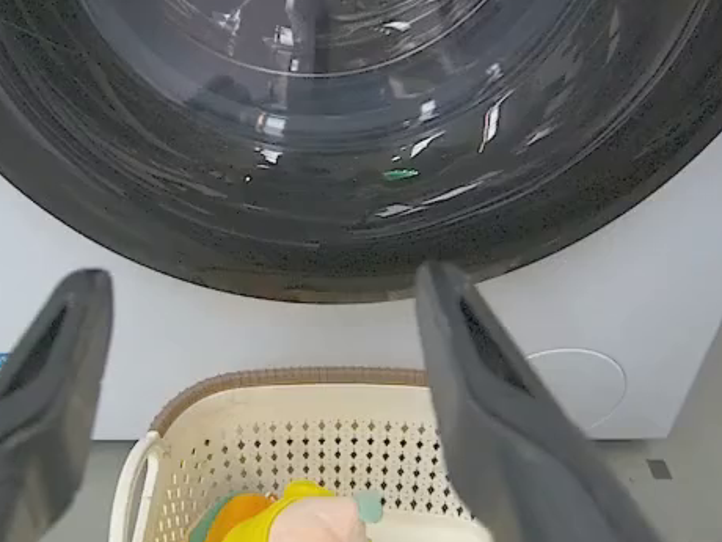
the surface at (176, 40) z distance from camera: 46.6 cm
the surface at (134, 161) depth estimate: 44.6 cm
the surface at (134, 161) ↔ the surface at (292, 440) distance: 26.6 cm
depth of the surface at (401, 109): 49.1 cm
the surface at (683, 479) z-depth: 70.1 cm
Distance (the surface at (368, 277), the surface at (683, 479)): 39.2 cm
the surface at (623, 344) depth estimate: 61.2 cm
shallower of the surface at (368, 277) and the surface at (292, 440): the surface at (368, 277)
